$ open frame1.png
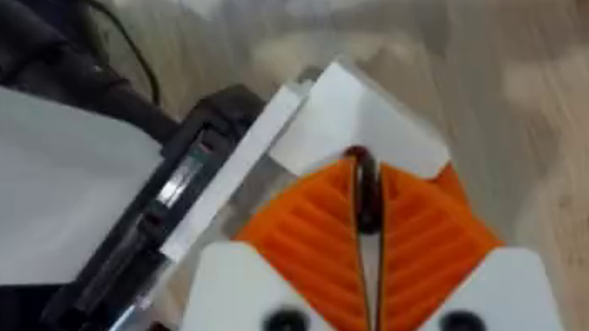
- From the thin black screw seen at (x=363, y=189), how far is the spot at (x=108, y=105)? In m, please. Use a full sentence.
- The distance from the thin black screw seen at (x=363, y=189) to the spot at (x=108, y=105) is 0.100 meters.
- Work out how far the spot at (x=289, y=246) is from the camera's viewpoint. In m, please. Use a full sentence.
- The photo places the spot at (x=289, y=246) at a depth of 0.168 meters.
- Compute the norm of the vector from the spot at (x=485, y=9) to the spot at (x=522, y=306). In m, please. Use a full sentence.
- The spot at (x=485, y=9) and the spot at (x=522, y=306) sit about 0.265 meters from each other.
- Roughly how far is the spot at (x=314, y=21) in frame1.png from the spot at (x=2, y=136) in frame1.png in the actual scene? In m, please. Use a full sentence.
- The straight-line distance between the spot at (x=314, y=21) in frame1.png and the spot at (x=2, y=136) in frame1.png is 0.243 meters.
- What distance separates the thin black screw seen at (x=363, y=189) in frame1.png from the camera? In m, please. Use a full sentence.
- The camera depth at the thin black screw seen at (x=363, y=189) in frame1.png is 0.187 meters.
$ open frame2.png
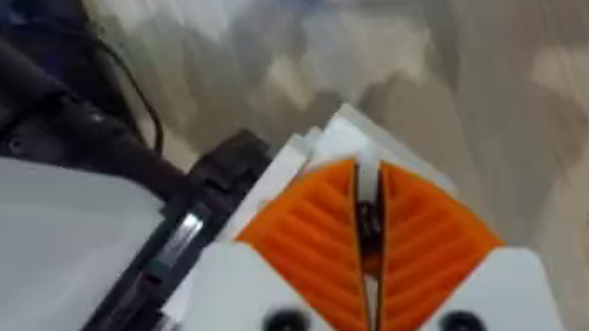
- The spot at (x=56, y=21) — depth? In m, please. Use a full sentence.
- The range from the camera to the spot at (x=56, y=21) is 0.392 meters.
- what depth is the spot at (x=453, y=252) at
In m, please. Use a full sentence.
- The spot at (x=453, y=252) appears at a camera distance of 0.159 meters.
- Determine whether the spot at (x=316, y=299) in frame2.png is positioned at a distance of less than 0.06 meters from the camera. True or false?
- False
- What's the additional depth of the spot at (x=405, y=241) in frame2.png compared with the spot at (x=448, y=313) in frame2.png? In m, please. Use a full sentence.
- The additional distance from the camera to the spot at (x=405, y=241) in frame2.png, beyond the spot at (x=448, y=313) in frame2.png, is 0.031 meters.
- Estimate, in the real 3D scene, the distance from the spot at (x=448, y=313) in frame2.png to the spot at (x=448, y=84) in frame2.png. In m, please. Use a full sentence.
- The distance from the spot at (x=448, y=313) in frame2.png to the spot at (x=448, y=84) in frame2.png is 0.243 meters.
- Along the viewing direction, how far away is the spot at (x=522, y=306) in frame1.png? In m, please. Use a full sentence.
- The range from the camera to the spot at (x=522, y=306) in frame1.png is 0.135 meters.
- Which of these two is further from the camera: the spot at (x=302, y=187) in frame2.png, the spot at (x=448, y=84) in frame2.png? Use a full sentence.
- Seen from the camera, of the spot at (x=302, y=187) in frame2.png and the spot at (x=448, y=84) in frame2.png the further one is the spot at (x=448, y=84) in frame2.png.
